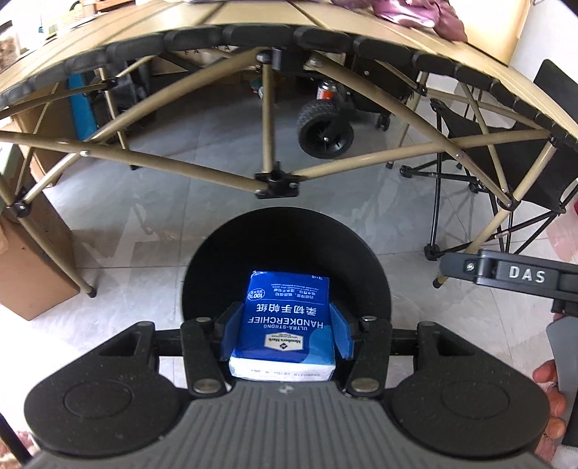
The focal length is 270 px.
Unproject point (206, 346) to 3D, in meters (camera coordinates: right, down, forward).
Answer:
(-0.025, 0.033, 0.078)

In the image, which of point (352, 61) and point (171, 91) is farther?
point (352, 61)

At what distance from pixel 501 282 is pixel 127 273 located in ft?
2.124

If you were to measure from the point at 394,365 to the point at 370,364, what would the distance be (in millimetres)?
508

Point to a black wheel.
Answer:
(325, 131)

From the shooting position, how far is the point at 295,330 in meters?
0.119

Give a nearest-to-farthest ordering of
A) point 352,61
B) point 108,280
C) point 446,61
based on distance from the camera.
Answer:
point 446,61
point 108,280
point 352,61

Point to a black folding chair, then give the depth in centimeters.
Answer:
(506, 162), 46.2 centimeters

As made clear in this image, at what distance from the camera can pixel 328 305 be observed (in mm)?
134

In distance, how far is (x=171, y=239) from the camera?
23.61 inches

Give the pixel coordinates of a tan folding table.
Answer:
(252, 18)

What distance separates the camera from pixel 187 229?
61.9cm

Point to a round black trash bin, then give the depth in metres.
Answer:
[375,274], 0.287 metres

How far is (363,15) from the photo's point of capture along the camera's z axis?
179 millimetres

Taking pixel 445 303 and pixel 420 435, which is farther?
pixel 445 303

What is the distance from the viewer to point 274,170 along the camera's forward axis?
0.287m

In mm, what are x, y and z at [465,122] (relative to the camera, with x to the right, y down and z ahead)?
(492, -331, 574)

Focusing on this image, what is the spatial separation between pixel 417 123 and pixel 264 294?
0.211 metres

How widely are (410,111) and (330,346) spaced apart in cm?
21.5

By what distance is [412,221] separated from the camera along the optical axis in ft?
2.283

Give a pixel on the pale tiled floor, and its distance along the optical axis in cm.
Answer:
[151, 231], 60.5 cm

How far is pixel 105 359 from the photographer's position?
0.061 metres
